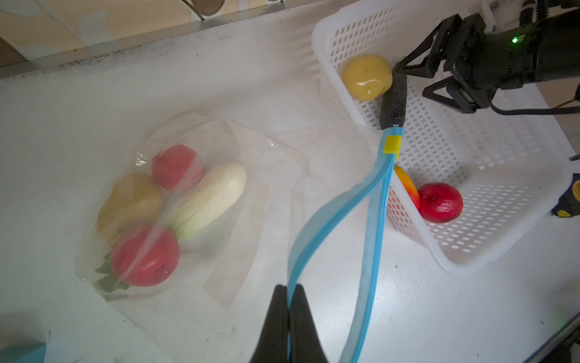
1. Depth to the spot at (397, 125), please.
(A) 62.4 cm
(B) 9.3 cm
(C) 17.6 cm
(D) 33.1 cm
(D) 33.1 cm
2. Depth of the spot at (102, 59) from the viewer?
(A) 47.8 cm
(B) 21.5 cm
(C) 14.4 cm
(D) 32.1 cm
(D) 32.1 cm
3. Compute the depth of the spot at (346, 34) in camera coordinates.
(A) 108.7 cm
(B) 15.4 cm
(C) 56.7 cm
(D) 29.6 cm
(D) 29.6 cm
